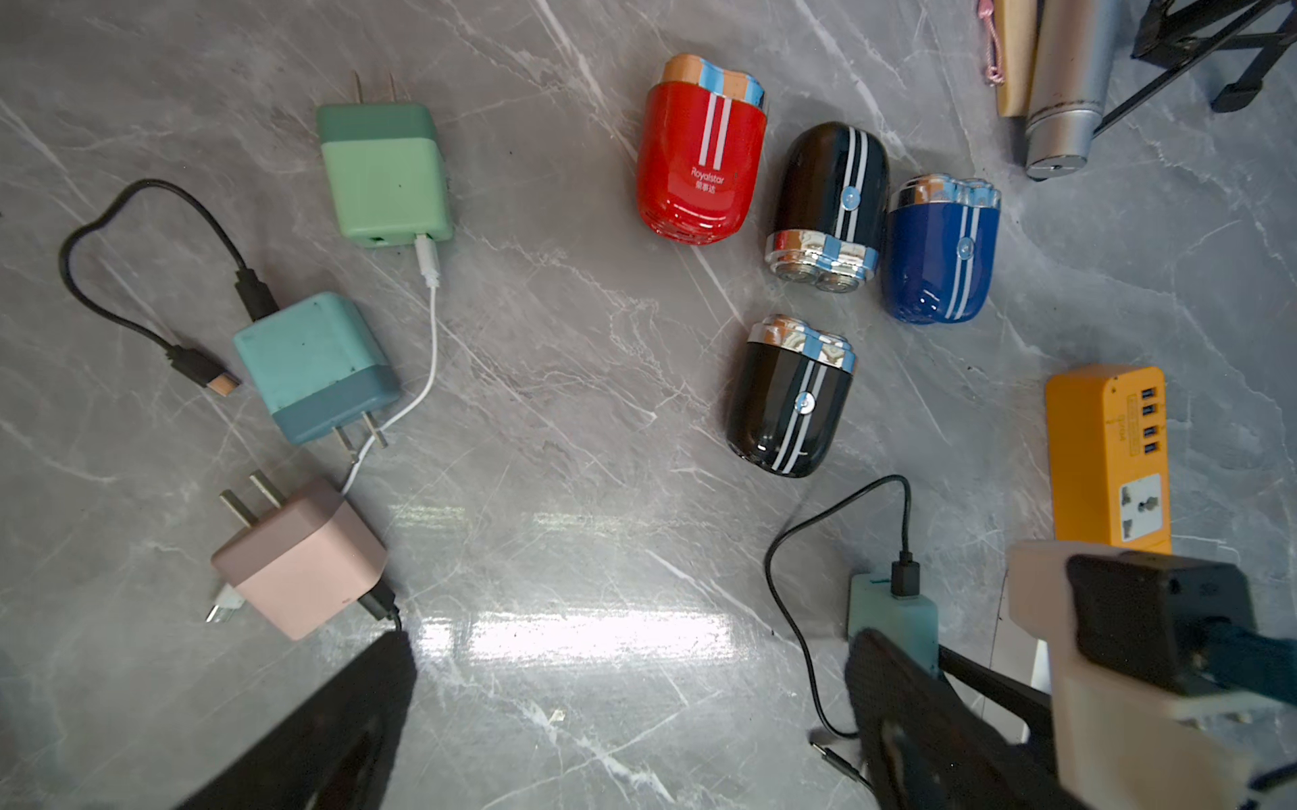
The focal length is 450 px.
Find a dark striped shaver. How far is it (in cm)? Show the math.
Pixel: (826, 240)
Endpoints: (781, 193), (884, 220)
Size in pixels = sqrt((884 - 781)^2 + (220 - 193)^2) = 106 px
Real size: about 5.2 cm
Distance from the camera = focal length * real size / size in pixels = 450 * 5.2 / 106 = 22.1 cm
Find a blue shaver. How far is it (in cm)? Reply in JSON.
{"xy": [943, 221], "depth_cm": 22.8}
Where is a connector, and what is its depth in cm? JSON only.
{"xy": [191, 361], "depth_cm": 18.1}
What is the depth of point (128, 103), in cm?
17.7
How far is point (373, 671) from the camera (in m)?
0.080
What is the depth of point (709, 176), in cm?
19.8
